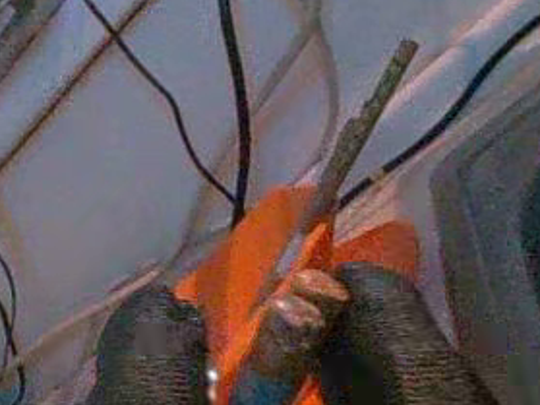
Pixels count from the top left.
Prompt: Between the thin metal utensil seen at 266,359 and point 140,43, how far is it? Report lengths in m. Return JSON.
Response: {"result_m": 0.443}

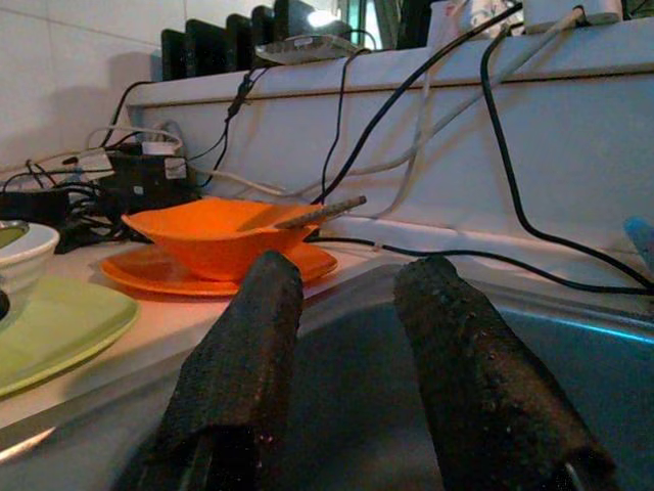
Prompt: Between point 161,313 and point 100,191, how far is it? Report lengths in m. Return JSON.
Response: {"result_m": 0.398}

